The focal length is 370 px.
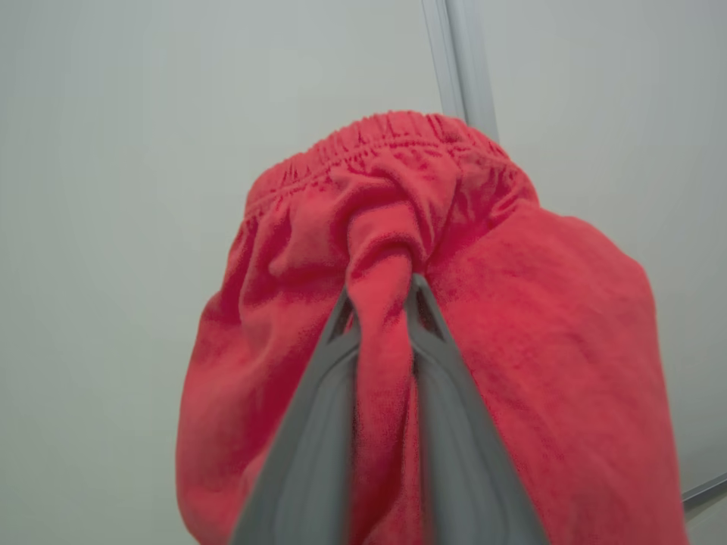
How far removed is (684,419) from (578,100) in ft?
1.898

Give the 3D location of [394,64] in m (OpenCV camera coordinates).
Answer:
(0.041, -0.266, 0.461)

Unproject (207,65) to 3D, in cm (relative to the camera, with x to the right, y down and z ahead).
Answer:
(-17.9, -23.9, 42.8)

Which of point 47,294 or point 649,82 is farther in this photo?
point 649,82

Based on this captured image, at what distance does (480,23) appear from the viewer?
46.2 cm

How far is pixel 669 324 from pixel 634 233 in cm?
17.4

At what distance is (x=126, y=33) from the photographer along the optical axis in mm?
418

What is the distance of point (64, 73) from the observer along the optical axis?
1.358 feet

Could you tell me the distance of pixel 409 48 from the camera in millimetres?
462

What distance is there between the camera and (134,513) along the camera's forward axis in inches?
19.22

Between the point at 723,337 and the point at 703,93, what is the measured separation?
1.349 ft

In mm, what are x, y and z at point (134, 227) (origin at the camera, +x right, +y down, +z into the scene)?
(-260, -52, 438)

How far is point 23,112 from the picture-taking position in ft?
1.352

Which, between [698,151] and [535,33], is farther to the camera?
[698,151]

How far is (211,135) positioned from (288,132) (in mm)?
87

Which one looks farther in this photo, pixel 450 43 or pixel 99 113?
pixel 450 43

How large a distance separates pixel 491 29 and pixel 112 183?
19.35 inches

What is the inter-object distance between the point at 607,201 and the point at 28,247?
0.733 m

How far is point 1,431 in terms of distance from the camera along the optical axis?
1.471 ft

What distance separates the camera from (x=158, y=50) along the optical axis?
42.1cm

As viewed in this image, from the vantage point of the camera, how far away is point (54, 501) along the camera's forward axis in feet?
1.548
